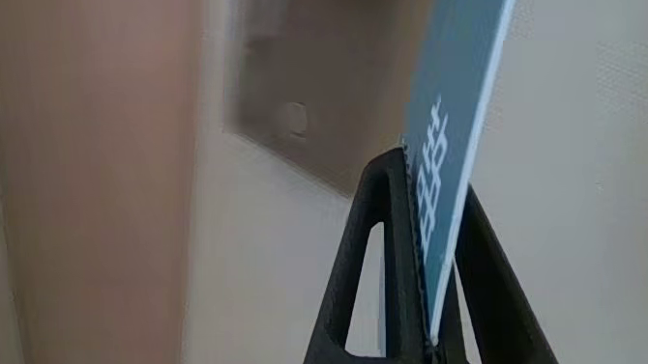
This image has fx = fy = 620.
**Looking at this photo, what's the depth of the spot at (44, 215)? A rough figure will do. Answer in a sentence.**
The spot at (44, 215) has a depth from the camera of 585 millimetres.

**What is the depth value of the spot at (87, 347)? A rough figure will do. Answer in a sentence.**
The camera's distance to the spot at (87, 347) comes out to 620 millimetres.

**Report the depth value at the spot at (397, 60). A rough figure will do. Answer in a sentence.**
The spot at (397, 60) lies at roughly 190 millimetres from the camera.

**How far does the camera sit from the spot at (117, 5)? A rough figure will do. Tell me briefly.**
The spot at (117, 5) is at a depth of 392 millimetres.

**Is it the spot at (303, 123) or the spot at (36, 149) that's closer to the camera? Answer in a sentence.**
Between the spot at (303, 123) and the spot at (36, 149), the one closer to the camera is the spot at (303, 123).

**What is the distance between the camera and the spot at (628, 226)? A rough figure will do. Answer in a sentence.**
The distance from the camera to the spot at (628, 226) is 159 millimetres.

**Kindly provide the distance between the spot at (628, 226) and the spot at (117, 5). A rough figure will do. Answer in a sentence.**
The Euclidean distance from the spot at (628, 226) to the spot at (117, 5) measures 334 millimetres.

